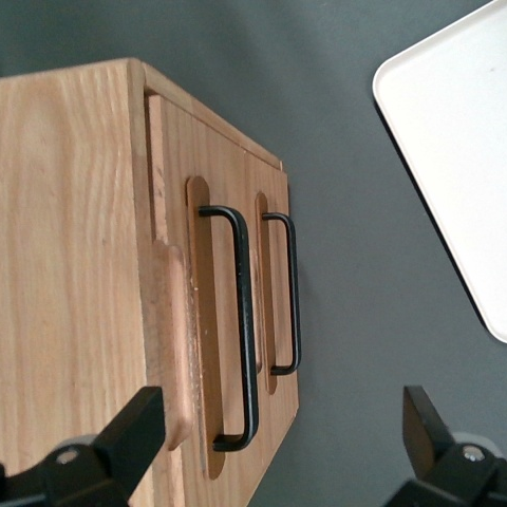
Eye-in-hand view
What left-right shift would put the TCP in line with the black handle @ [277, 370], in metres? Left 0.021 metres
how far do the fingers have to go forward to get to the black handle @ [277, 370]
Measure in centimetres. 25.9 centimetres
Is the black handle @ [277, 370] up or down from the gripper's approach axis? Down
